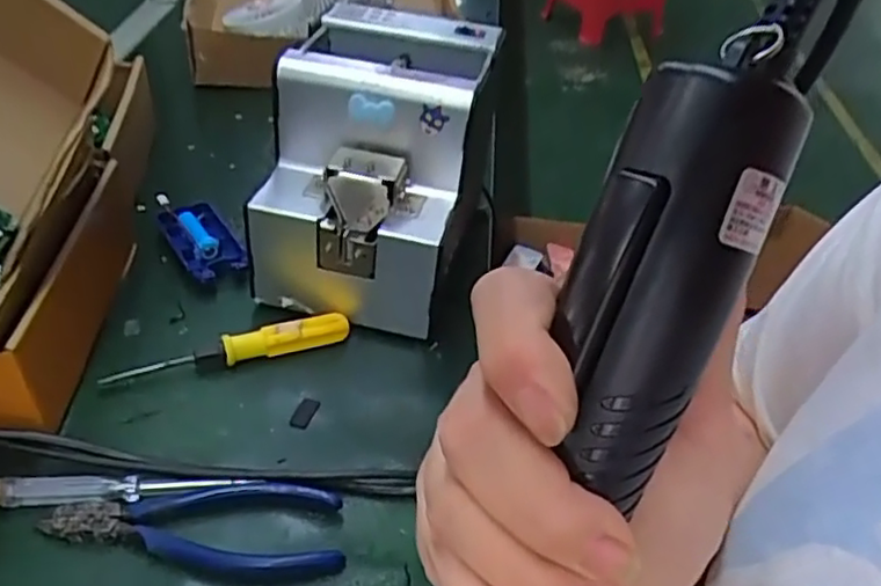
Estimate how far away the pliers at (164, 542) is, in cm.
37.5
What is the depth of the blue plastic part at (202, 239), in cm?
55.2
